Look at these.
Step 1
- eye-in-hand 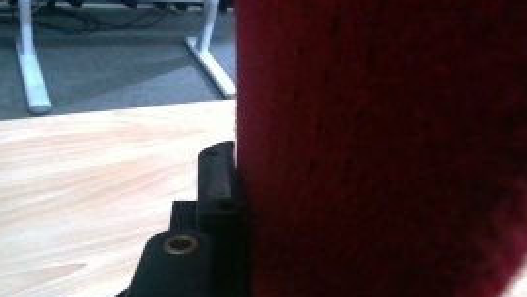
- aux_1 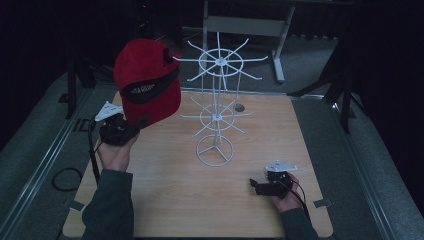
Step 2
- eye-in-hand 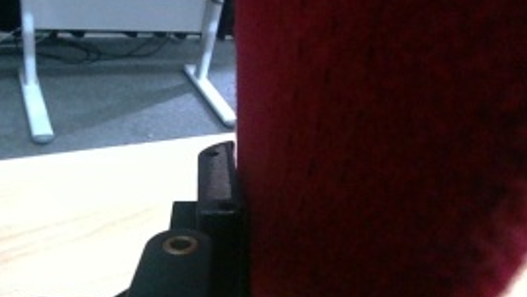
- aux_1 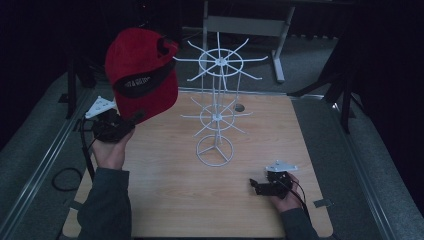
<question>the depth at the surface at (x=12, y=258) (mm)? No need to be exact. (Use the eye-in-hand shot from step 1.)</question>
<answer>I'd say 293mm.</answer>
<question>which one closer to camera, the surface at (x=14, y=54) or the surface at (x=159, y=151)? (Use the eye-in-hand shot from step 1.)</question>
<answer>Should be the surface at (x=159, y=151).</answer>
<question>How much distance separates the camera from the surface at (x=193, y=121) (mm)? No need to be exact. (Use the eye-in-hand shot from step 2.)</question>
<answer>Approximately 1678mm.</answer>
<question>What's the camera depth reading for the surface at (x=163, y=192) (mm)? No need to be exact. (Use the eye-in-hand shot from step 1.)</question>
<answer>Looks like 395mm.</answer>
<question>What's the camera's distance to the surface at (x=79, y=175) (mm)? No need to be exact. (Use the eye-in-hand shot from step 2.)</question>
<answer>Around 440mm.</answer>
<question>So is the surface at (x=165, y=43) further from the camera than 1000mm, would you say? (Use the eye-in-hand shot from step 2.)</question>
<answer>yes</answer>
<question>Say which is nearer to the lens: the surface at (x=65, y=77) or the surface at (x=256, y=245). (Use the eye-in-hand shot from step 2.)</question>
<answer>Going with the surface at (x=256, y=245).</answer>
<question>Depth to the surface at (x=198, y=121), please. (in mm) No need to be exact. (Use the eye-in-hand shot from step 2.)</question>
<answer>1690mm.</answer>
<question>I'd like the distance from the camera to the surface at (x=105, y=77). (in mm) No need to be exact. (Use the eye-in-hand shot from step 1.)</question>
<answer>It's 1567mm away.</answer>
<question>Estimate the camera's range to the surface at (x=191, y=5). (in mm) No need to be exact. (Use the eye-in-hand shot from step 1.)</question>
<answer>Close to 2289mm.</answer>
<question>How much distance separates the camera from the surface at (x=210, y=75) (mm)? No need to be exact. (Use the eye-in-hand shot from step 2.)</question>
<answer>Depth: 2082mm.</answer>
